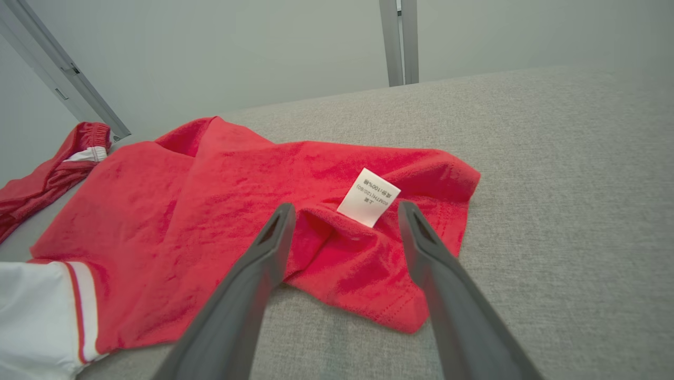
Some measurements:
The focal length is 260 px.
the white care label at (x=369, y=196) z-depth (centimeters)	16
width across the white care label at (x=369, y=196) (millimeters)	25
